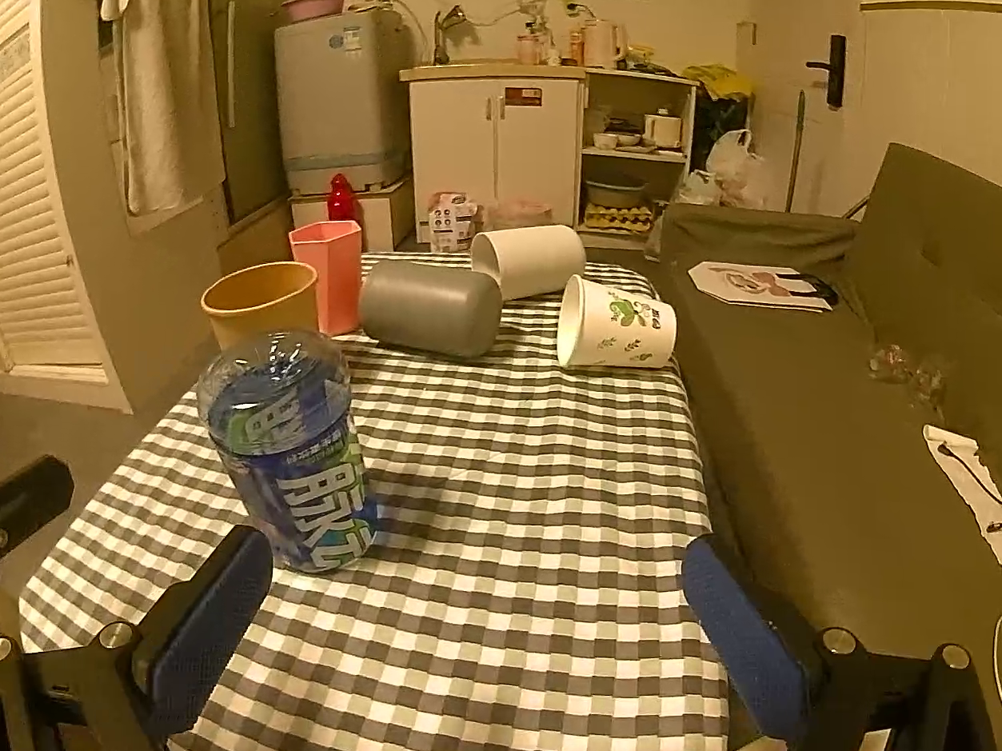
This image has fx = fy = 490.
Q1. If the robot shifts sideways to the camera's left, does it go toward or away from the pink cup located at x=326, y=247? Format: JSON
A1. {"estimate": "toward"}

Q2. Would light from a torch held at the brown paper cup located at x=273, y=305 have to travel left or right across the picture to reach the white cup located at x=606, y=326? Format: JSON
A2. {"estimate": "right"}

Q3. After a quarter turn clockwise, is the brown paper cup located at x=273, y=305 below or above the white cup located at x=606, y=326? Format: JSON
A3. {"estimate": "above"}

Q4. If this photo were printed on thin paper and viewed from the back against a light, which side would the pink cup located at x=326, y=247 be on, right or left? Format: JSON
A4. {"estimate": "right"}

